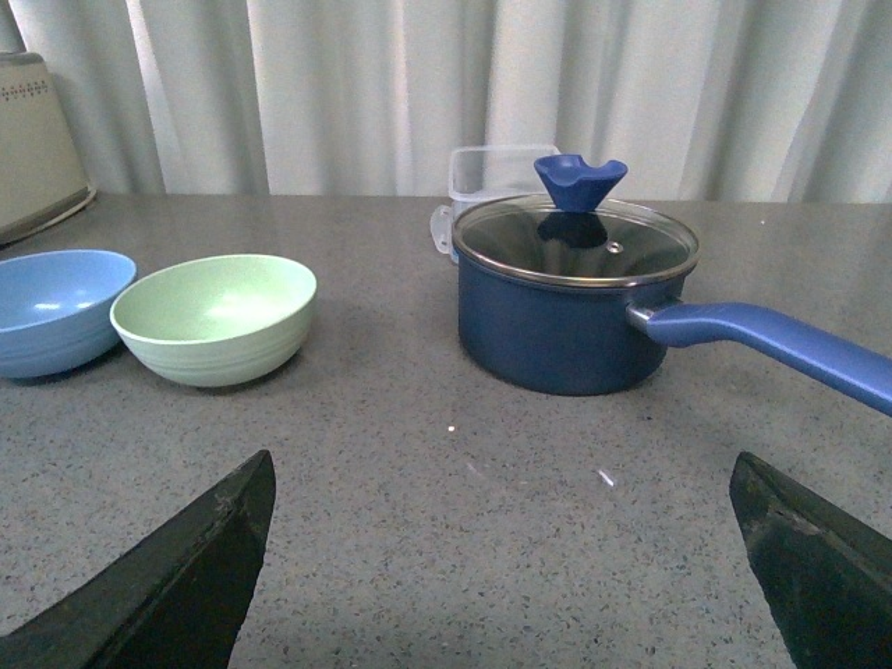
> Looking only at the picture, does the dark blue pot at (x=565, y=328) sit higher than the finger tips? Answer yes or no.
Yes.
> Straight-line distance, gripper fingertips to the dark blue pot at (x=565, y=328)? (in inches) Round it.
Roughly 10 in.
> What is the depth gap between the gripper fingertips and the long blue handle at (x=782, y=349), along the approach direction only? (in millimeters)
Roughly 150 mm.
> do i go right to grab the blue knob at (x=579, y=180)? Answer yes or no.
yes
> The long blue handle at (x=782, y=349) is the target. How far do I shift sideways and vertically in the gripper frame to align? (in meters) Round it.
The gripper should go 0.15 m right and 0.06 m down.
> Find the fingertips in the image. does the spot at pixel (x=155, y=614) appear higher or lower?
In the image, the spot at pixel (x=155, y=614) appears lower than the fingertips.
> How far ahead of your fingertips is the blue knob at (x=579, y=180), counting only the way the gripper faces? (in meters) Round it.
Approx. 0.31 m.
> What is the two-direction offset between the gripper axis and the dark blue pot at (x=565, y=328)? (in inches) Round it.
The alignment correction needed for the dark blue pot at (x=565, y=328) in the end effector's frame is 3 in right and 4 in down.
